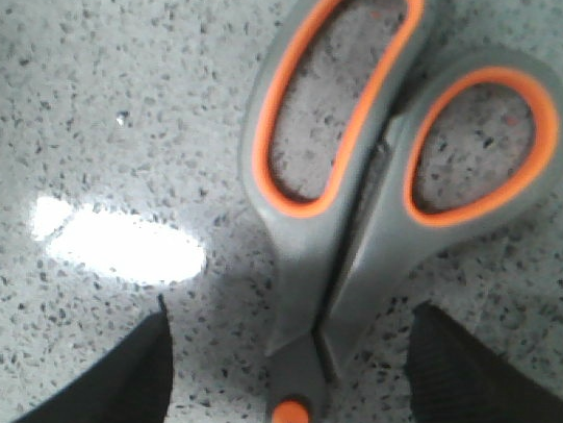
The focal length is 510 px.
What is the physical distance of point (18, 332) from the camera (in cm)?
14.8

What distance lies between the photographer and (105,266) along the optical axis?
0.145 m

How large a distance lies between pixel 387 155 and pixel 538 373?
2.95 inches

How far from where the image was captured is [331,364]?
0.445ft

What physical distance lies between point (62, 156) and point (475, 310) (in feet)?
0.399

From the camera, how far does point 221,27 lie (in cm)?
13.7

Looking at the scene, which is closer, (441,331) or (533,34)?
(441,331)

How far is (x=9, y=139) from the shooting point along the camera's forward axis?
144mm

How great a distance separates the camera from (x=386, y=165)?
0.127 m

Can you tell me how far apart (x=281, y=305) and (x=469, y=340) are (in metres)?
0.052

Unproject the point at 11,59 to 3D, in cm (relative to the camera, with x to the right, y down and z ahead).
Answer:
(-7.3, -4.1, 14.2)

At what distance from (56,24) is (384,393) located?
0.136m

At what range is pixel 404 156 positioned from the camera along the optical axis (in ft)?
0.411

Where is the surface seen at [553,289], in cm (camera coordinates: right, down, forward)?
(7.4, 2.1, 13.9)

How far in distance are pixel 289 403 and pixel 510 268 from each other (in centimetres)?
7.0

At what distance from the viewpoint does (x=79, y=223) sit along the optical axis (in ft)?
0.473

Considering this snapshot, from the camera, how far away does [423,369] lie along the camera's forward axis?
0.344 feet

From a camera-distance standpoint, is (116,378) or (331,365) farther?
(331,365)

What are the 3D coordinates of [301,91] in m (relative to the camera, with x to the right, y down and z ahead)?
(0.005, -0.032, 0.136)

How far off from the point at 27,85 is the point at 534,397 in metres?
0.141
